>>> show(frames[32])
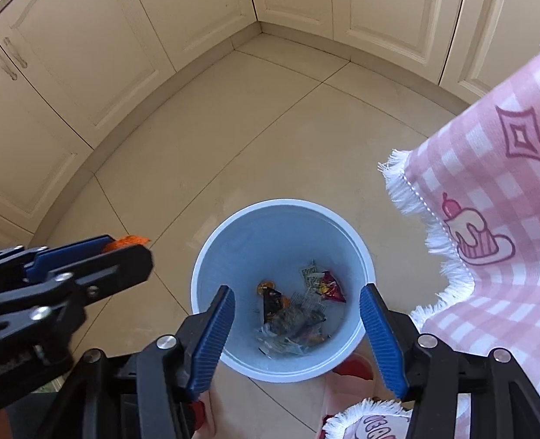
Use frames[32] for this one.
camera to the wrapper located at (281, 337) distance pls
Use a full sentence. Seen from the camera, the wrapper located at (281, 337) lies at a depth of 52.1 centimeters.
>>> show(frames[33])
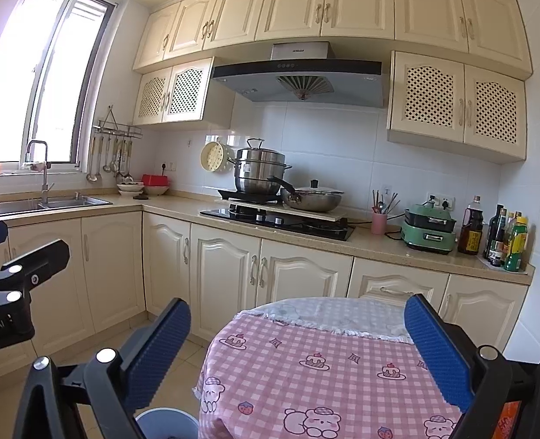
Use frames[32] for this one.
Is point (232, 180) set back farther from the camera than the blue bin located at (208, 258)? yep
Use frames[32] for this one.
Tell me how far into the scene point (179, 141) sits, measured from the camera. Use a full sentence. The camera depth at point (179, 141) is 84.2 centimeters.
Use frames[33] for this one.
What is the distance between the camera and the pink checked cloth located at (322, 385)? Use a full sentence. From the lens, the pink checked cloth located at (322, 385) is about 37.4 centimeters away.
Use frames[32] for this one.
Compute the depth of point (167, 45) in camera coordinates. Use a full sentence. The range from the camera to point (167, 45) is 78.1 centimeters.
